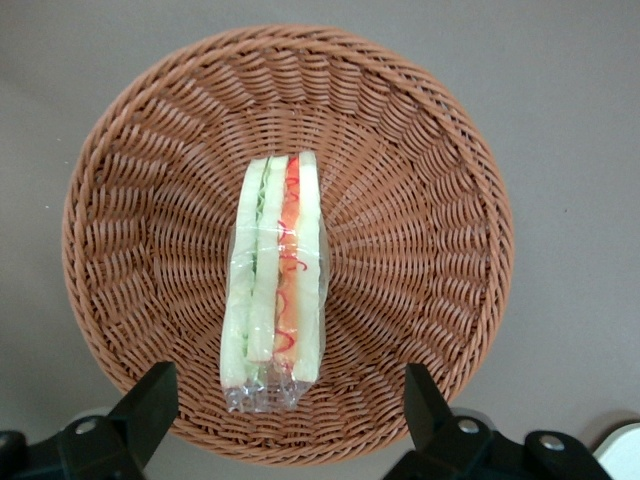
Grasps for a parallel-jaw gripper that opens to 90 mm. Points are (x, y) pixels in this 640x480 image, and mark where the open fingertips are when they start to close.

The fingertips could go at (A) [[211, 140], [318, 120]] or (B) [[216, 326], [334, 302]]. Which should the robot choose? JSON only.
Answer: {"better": "B", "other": "misses"}

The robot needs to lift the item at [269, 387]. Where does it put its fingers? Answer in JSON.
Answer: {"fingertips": [[210, 272], [343, 259]]}

